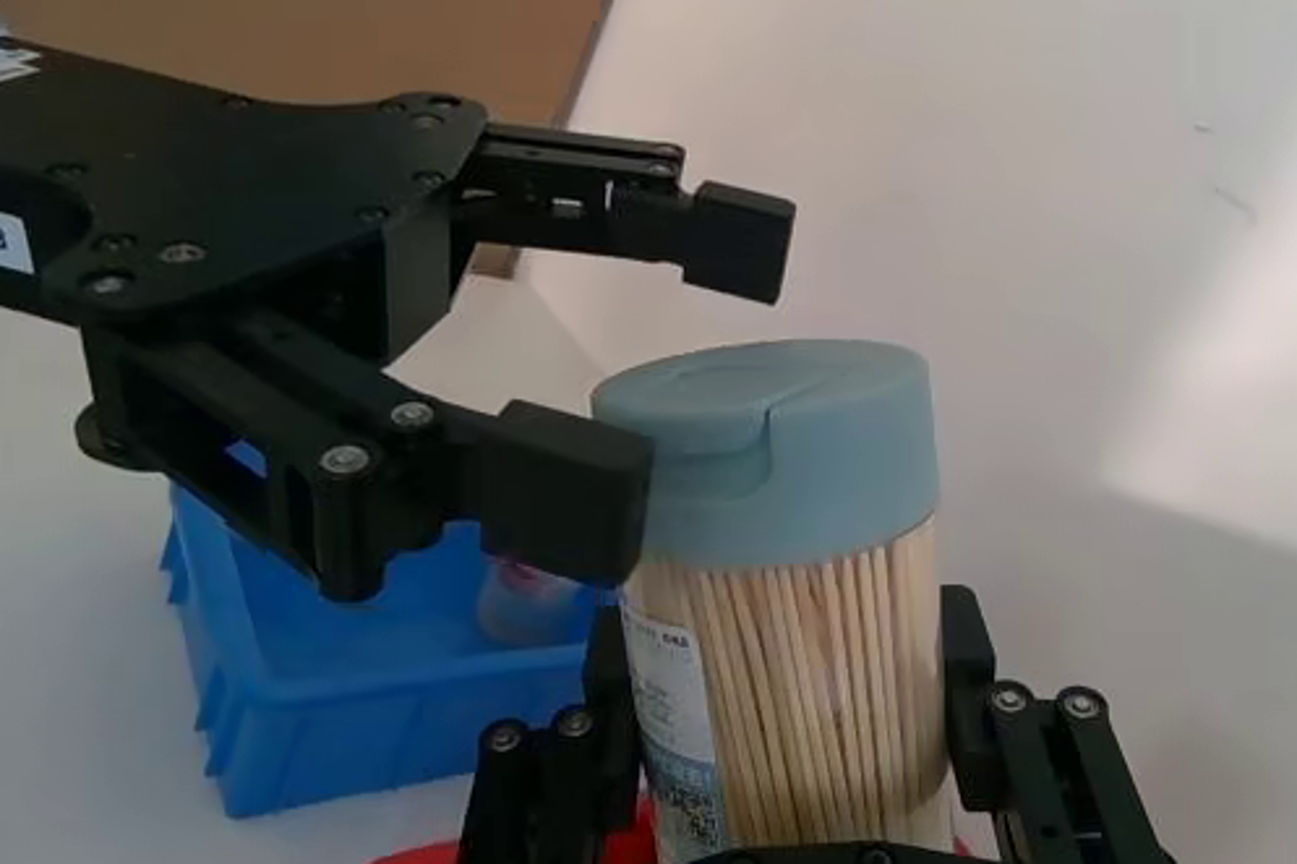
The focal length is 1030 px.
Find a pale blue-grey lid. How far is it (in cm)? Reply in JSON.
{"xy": [807, 458], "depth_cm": 12.6}
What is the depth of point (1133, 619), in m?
0.483
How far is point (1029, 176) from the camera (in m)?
0.558
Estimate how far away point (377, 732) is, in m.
0.396
